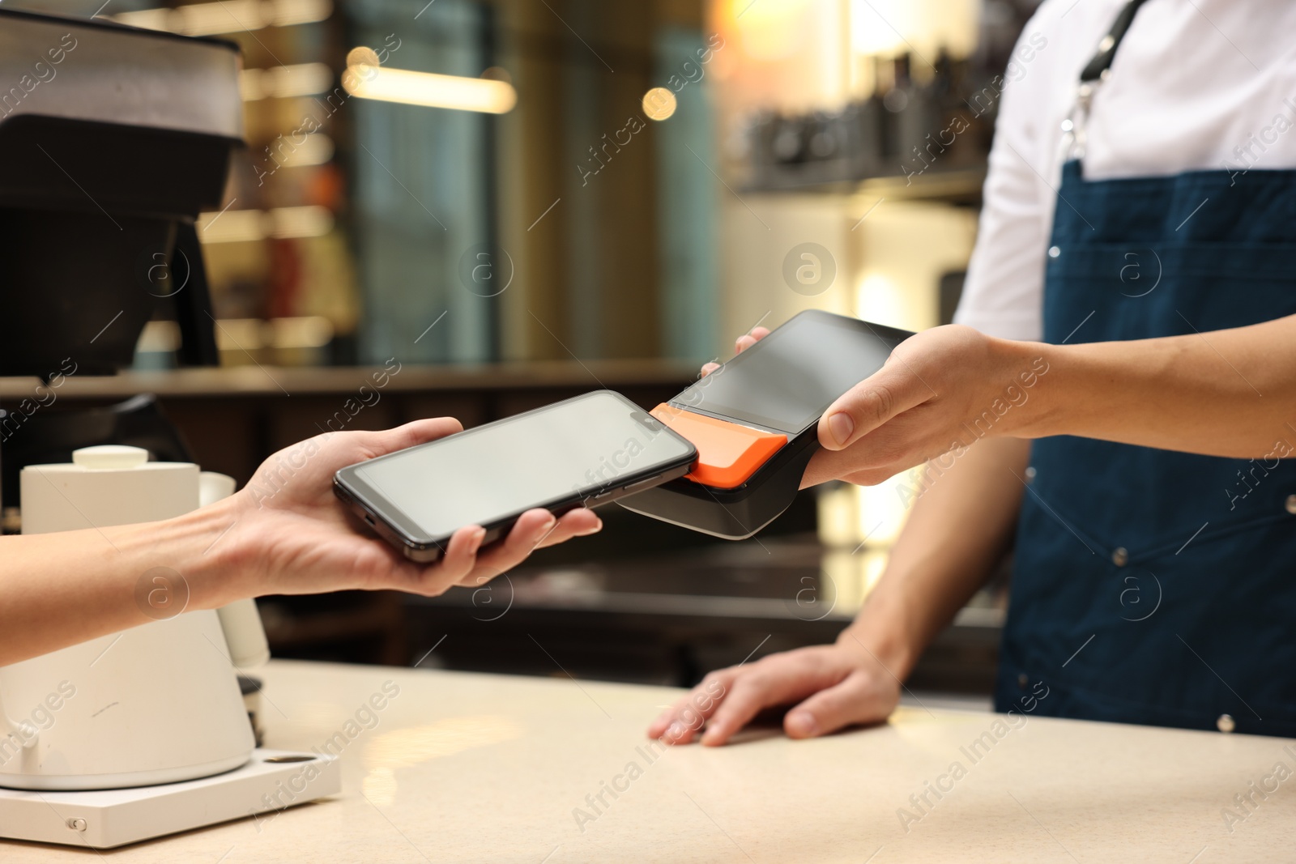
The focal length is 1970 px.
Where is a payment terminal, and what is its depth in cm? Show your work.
Pixel: (761, 421)
Endpoints: (671, 520), (857, 320)
Apparent size = √((857 − 671)² + (520 − 320)²) = 273 px
True size ≈ 12.4 cm
Distance = focal length × true size ÷ apparent size = 1970 × 12.4 ÷ 273 = 89.5 cm
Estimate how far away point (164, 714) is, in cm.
88.0
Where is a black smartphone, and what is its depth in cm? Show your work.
Pixel: (515, 470)
Endpoints: (351, 507), (678, 434)
Apparent size = √((678 − 351)² + (507 − 434)²) = 335 px
True size ≈ 14.3 cm
Distance = focal length × true size ÷ apparent size = 1970 × 14.3 ÷ 335 = 84.1 cm
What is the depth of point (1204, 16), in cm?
110.9
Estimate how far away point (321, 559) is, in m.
0.80
